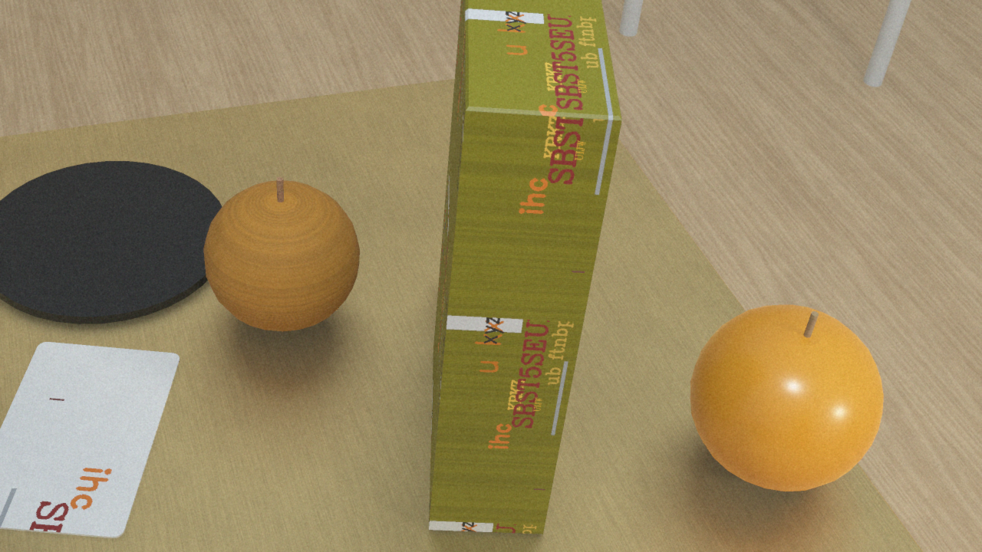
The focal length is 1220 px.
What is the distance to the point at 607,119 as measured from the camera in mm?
306

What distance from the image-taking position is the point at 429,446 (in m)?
0.45

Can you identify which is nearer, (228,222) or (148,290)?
(228,222)

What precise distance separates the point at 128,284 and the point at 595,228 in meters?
0.24

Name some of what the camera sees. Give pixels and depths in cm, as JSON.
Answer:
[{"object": "coaster", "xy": [103, 241], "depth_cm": 50.8}, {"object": "box", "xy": [516, 253], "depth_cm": 33.5}]

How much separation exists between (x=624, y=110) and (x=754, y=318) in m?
1.34

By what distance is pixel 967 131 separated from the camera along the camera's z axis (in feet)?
5.84

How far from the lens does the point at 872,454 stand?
4.241ft

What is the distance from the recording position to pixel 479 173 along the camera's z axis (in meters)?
0.32

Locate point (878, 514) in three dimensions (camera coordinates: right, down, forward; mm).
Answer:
(140, 86, 441)

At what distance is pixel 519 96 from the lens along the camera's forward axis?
309 millimetres

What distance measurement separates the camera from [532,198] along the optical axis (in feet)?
1.06

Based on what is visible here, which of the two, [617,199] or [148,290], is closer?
[148,290]

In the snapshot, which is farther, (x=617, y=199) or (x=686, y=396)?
(x=617, y=199)

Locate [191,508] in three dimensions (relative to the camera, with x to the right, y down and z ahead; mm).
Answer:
(-102, 79, 417)

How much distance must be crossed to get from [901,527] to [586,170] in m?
0.21

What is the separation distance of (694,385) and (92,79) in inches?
56.37

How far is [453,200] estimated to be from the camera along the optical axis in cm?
35.6
